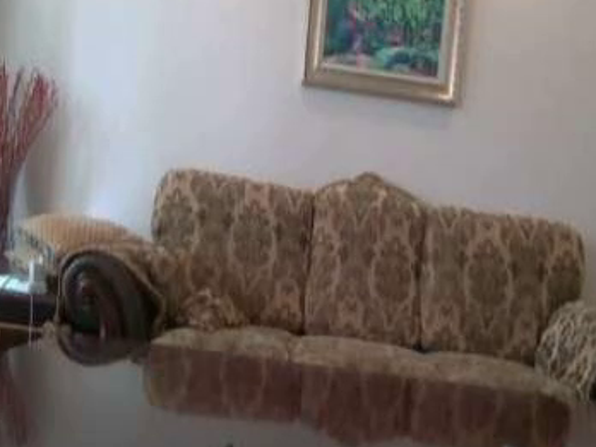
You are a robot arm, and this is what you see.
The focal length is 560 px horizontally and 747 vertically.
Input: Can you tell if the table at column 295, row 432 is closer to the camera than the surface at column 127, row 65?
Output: Yes.
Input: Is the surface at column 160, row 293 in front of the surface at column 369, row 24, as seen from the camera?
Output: Yes.
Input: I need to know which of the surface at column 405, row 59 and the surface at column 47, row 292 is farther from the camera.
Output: surface at column 405, row 59
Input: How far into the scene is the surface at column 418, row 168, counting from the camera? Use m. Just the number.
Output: 2.90
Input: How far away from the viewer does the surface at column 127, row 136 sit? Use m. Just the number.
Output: 3.02
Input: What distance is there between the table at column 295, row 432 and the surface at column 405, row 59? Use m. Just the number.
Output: 2.15
